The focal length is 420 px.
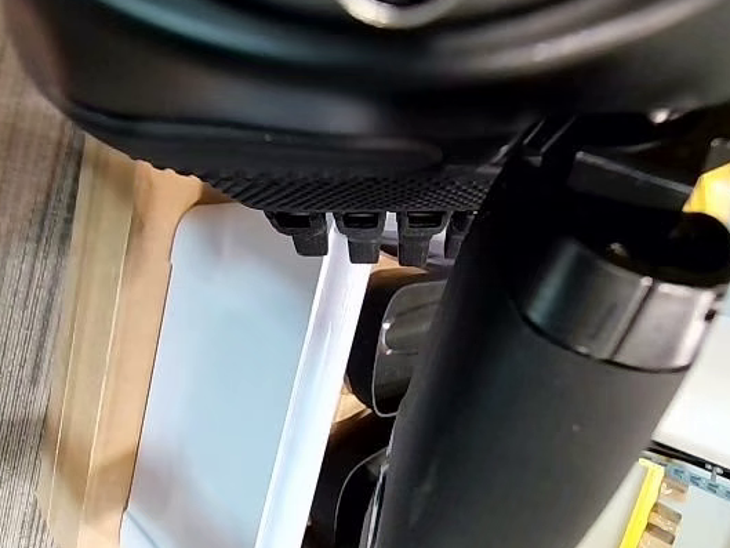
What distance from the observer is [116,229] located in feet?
1.730

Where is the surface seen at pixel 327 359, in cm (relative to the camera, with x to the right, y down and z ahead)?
(-2.5, 5.9, 28.6)

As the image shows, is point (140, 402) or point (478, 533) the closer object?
point (478, 533)

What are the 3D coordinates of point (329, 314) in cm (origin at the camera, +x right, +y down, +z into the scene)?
(-2.4, 2.9, 29.3)

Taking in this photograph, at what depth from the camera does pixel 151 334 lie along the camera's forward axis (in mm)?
505

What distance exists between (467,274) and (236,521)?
14.40 inches

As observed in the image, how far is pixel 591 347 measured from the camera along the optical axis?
0.058 meters

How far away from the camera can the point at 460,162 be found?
6.4 centimetres

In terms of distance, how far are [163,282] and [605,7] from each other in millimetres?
527

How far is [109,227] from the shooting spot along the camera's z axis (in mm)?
537

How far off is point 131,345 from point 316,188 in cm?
48.3

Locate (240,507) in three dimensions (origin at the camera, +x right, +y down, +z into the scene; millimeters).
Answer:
(-102, 193, 347)

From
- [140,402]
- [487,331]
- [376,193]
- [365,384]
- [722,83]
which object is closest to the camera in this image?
[722,83]

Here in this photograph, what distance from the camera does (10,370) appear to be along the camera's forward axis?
568mm

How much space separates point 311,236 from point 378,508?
0.313 ft

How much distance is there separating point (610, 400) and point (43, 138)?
0.659 m

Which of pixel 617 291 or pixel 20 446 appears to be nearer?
pixel 617 291

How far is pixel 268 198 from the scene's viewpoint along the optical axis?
0.340 ft

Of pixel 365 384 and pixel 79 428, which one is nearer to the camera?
pixel 365 384

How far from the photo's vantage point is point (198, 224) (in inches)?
18.85

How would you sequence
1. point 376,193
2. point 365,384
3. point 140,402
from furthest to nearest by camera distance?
point 140,402 → point 365,384 → point 376,193

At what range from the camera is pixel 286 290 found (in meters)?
0.343
